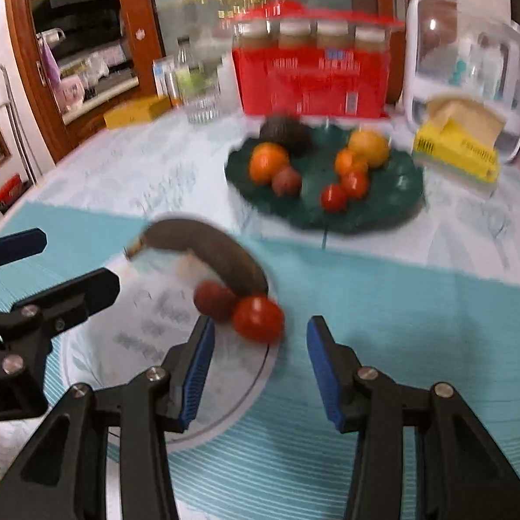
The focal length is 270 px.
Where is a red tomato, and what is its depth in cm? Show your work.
Position in the image: (258, 318)
Endpoints: (235, 310), (283, 326)
Apparent size = √((283 − 235)² + (326 − 310)²) = 51 px
Real size ≈ 3.5 cm
Depth = focal length × real size / apparent size = 270 × 3.5 / 51 = 18.5 cm
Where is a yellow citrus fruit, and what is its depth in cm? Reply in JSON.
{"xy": [369, 145], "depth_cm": 28.3}
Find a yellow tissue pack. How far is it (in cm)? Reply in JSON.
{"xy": [459, 135], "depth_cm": 26.9}
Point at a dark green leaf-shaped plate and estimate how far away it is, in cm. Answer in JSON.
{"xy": [393, 200], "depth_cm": 25.2}
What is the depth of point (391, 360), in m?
0.161
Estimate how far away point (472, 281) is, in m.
0.191
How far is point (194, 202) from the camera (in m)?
0.307
